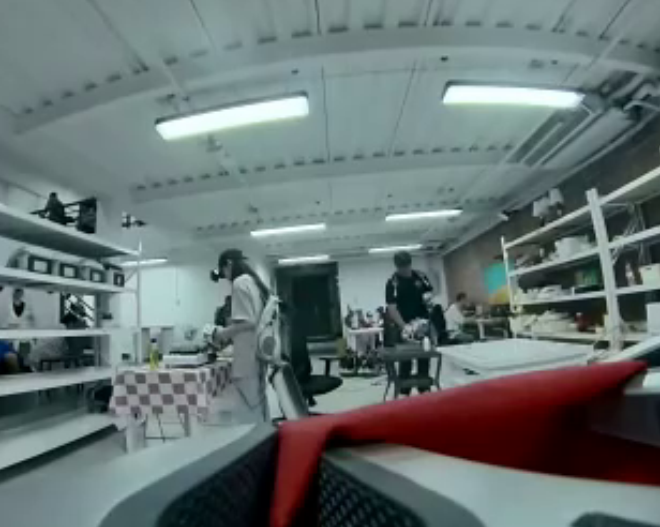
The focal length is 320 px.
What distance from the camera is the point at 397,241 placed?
17.312ft

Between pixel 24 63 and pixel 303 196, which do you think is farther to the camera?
pixel 303 196

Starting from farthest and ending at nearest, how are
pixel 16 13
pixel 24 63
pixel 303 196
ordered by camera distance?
pixel 303 196
pixel 24 63
pixel 16 13

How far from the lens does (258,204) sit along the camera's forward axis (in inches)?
184.76

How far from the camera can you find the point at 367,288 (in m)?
5.531

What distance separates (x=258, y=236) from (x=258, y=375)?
3.557 meters

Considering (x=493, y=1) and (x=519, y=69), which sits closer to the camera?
(x=493, y=1)

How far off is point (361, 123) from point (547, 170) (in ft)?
10.194

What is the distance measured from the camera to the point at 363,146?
11.980ft

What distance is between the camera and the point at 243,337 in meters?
1.859

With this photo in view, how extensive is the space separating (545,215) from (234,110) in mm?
3905

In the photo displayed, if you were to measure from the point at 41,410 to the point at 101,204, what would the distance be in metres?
2.446

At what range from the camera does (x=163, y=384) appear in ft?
5.616

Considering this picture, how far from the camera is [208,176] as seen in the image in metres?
3.870

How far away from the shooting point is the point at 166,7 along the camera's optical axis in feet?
4.948

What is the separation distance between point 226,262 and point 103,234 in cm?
243.1

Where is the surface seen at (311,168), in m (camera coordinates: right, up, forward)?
(-0.209, 1.182, 3.930)

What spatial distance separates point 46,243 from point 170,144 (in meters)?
1.591

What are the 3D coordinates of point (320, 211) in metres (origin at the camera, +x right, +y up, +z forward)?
(-0.144, 0.833, 5.113)

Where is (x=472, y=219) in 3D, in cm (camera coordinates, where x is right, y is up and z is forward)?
(235.2, 71.5, 523.2)

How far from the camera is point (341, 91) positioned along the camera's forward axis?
263.8 cm

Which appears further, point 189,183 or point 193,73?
point 189,183

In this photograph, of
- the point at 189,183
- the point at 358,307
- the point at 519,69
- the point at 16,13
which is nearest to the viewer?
the point at 16,13
